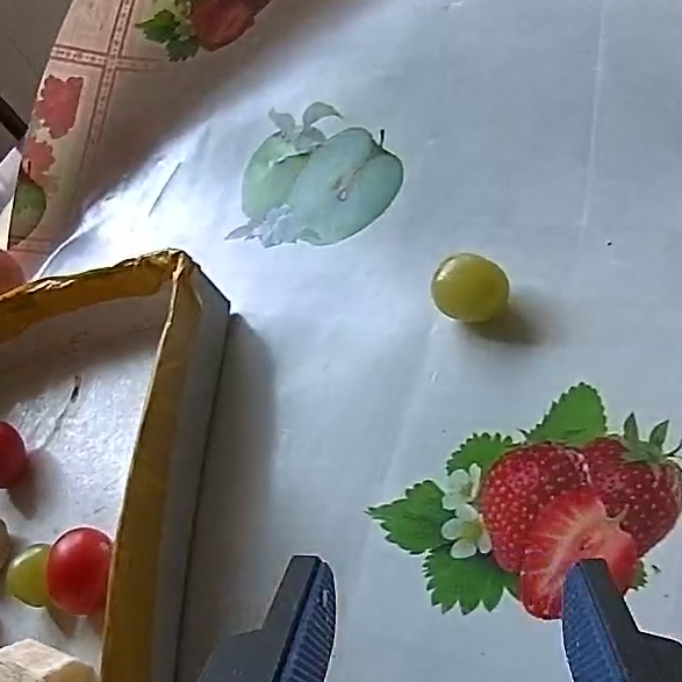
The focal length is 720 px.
Operator: Hey, quick question: would the green grape be too wide for the gripper if the fingers open to 2 in? (Y/N)
Robot: N.
Operator: Assuming the camera doesn't move, which way should the green grape be pushed sideways so it sits in the horizontal centre of the image?
Robot: Left.
